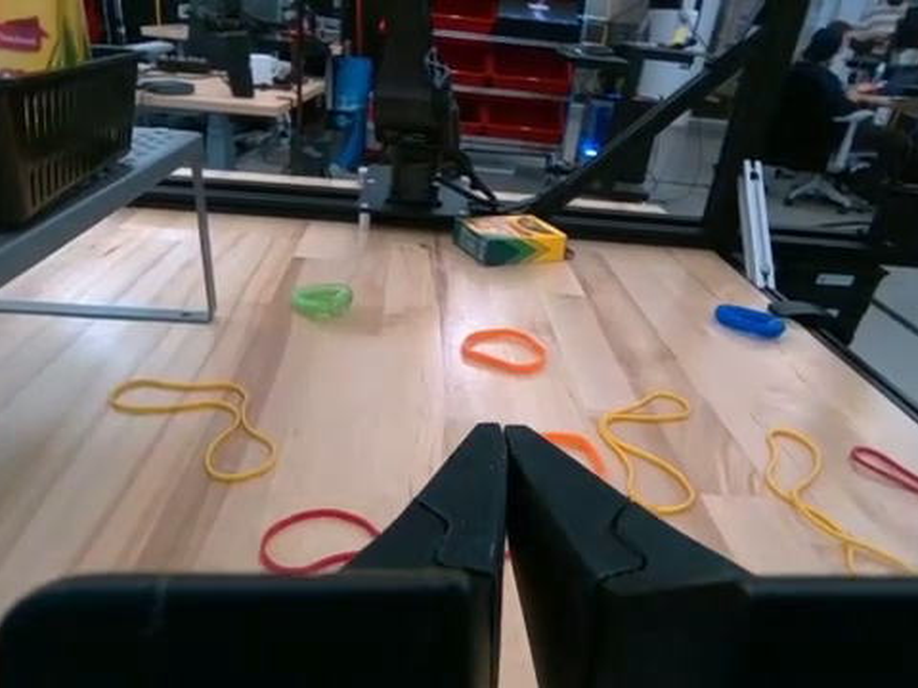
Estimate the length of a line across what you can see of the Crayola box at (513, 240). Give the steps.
True size ≈ 11.3 cm
Endpoints: (456, 240), (565, 240)
Size in pixels = 565 - 456 = 109 px
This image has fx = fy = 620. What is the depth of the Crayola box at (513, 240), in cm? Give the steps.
Depth = focal length · true size / size in pixels = 620 · 11.3 / 109 = 64.3 cm
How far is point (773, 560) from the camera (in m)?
0.30
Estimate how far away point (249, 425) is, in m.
0.36
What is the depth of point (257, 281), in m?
0.54
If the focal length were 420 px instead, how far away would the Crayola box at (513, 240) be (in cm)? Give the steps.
Depth = focal length · true size / size in pixels = 420 · 11.3 / 109 = 43.5 cm
